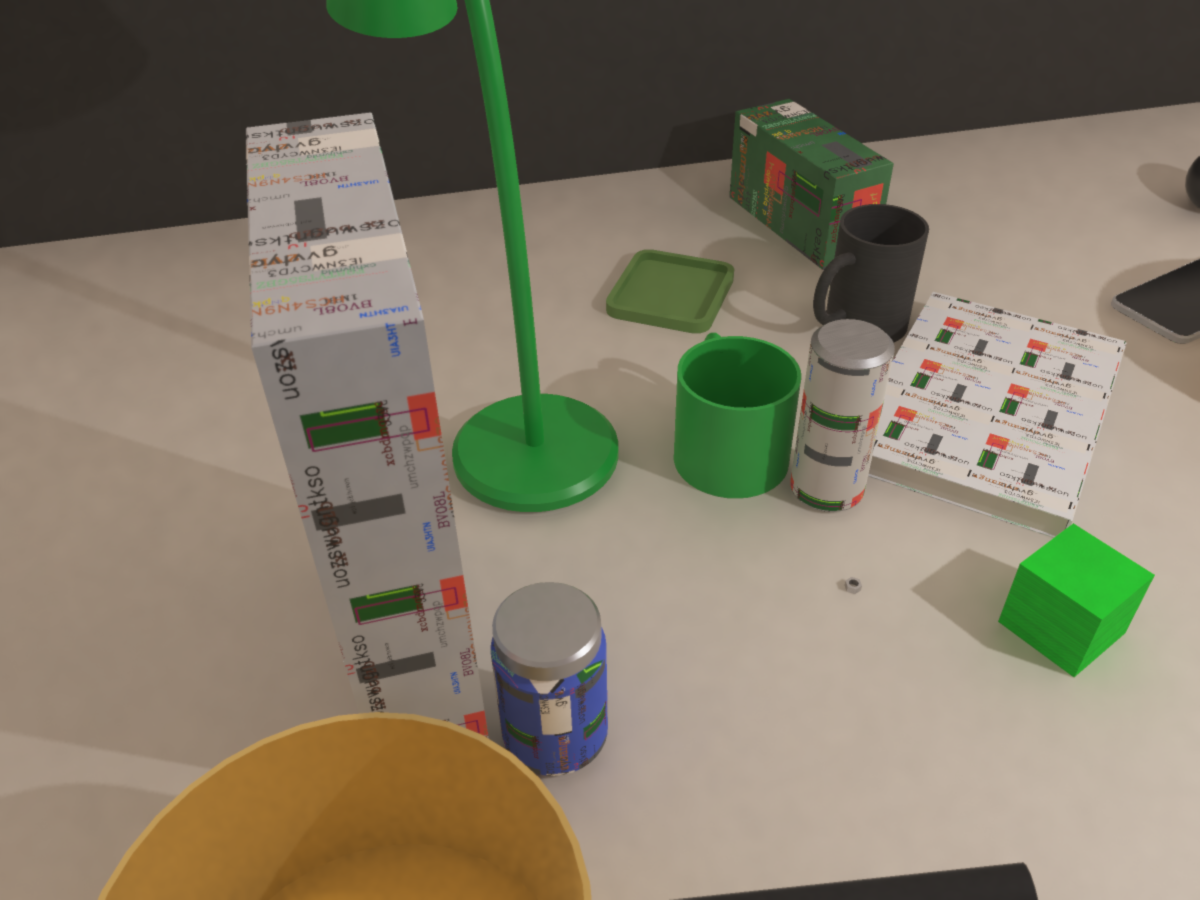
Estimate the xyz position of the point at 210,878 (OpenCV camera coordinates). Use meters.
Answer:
(-0.182, 0.200, 0.479)

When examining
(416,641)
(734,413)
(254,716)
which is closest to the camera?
(416,641)

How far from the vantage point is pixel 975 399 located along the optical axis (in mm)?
790

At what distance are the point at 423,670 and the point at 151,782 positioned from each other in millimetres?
198

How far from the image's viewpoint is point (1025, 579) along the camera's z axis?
0.620 meters

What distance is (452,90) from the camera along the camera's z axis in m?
1.032

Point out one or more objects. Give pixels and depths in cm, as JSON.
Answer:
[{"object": "cube", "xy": [1074, 598], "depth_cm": 59.7}, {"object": "mug", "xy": [873, 268], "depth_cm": 83.2}]

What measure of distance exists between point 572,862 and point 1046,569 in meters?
0.347

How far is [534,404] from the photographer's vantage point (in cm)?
73.6

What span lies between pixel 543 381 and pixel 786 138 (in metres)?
0.349

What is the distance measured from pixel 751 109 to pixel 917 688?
633 millimetres

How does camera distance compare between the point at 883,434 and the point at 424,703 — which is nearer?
the point at 424,703

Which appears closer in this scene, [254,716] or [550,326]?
[254,716]

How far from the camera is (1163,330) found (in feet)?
2.888

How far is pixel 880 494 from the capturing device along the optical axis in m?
0.743

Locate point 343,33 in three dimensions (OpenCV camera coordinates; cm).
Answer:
(-24.3, -39.5, 97.3)

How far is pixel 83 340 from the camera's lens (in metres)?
0.906

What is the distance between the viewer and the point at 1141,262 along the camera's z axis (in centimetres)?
97.5
